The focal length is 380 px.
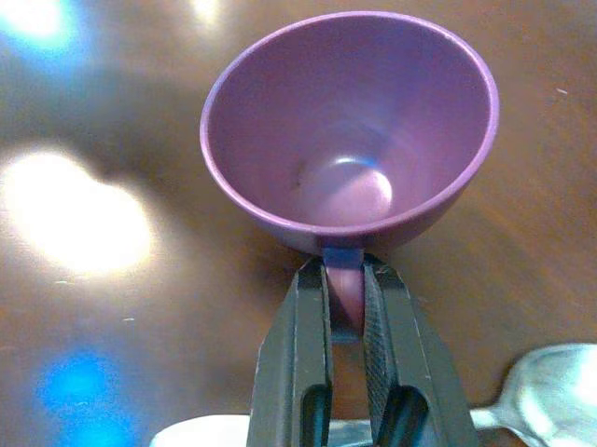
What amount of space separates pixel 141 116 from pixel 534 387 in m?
0.249

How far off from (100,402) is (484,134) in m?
0.175

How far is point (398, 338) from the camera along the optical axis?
0.073 metres

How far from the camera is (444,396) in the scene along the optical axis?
64 mm

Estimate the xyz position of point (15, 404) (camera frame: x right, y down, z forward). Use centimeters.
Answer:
(-11.8, 7.7, 15.7)

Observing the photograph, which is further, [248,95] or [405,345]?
[248,95]

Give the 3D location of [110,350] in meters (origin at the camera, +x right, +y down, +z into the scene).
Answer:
(-0.084, 0.059, 0.167)

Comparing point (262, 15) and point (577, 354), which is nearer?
point (577, 354)

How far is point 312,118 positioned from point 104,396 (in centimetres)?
14.6

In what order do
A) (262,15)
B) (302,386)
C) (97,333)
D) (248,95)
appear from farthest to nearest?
1. (262,15)
2. (97,333)
3. (248,95)
4. (302,386)

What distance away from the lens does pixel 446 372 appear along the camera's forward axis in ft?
0.221

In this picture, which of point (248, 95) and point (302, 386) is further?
point (248, 95)

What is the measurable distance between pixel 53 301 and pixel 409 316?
175 millimetres

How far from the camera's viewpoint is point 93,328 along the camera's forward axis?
173mm

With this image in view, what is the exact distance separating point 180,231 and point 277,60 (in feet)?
0.336

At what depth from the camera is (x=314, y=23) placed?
0.132 metres

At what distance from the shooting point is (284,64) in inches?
5.44

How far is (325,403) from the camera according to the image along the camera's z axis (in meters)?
0.067

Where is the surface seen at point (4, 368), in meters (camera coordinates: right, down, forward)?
(-0.129, 0.065, 0.164)

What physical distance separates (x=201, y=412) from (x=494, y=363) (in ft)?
0.392

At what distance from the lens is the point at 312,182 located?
169 millimetres

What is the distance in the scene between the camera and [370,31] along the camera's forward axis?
131 mm

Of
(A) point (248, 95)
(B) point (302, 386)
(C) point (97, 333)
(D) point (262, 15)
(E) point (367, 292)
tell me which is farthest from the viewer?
(D) point (262, 15)
